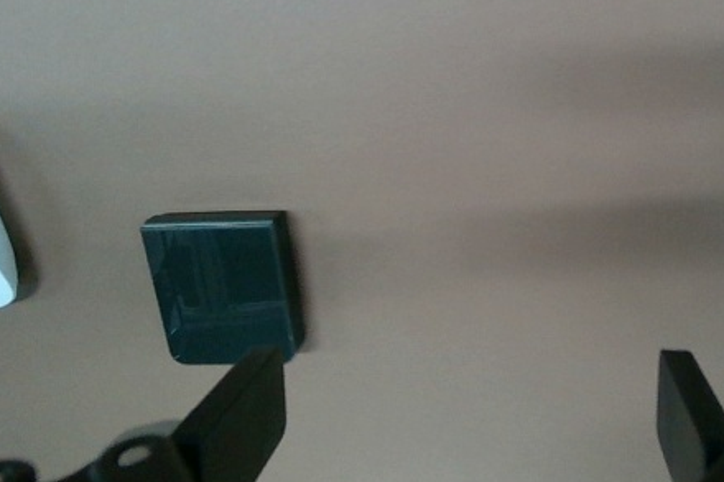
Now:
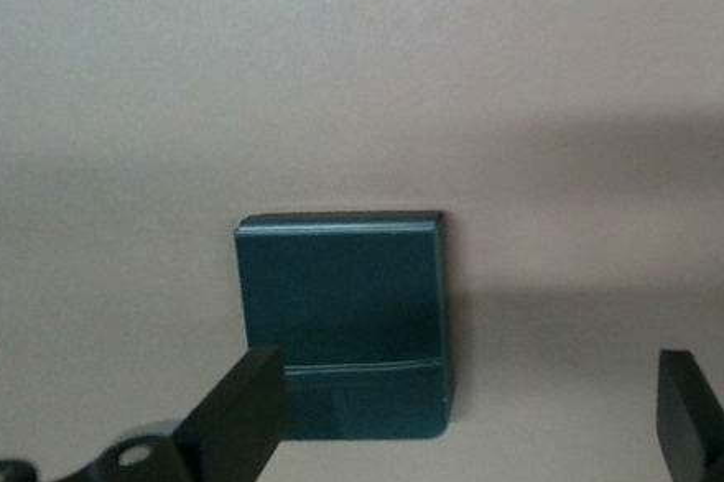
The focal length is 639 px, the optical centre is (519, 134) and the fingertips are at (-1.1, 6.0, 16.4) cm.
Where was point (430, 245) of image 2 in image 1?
[268, 236]
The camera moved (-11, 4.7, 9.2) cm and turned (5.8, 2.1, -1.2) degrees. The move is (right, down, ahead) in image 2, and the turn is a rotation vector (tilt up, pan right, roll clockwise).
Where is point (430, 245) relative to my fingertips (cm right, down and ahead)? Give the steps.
In image 1: (268, 236)
Lens distortion: small
With the camera's turn undone = (268, 236) rotated by (-5.8, -2.1, 1.2) degrees = (232, 300)
Shift in x = 232 - 430 = -198 px
Pixels from centre = 232 - 519 = -287 px
Depth = (focal length * move right - pixels from centre * move ahead) / shift = (639 * (-11) - (-287) * 9.2) / (-198) = (-7029 - (-2640.4)) / (-198) = -4388.6 / (-198) = 22.2 cm
Right of the camera = (x - centre x) * depth / focal length = (430 - 519) * 22.2 / 639 = -3.1 cm
Down from the camera = (y - centre y) * depth / focal length = (245 - 134) * 22.2 / 639 = 3.9 cm
Offset = (right, down, depth) - fingertips = (-3.1, 3.9, 22.2) - (-1.1, 6.0, 16.4) = (-2.0, -2.1, 5.8) cm
Between the fingers? no
